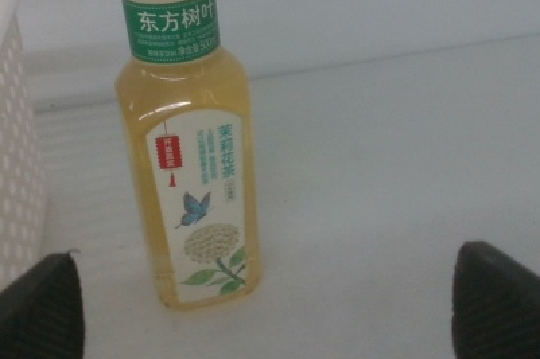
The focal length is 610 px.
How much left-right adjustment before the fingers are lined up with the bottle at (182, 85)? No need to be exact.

left by 3 cm

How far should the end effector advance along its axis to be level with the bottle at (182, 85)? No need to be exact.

15 cm

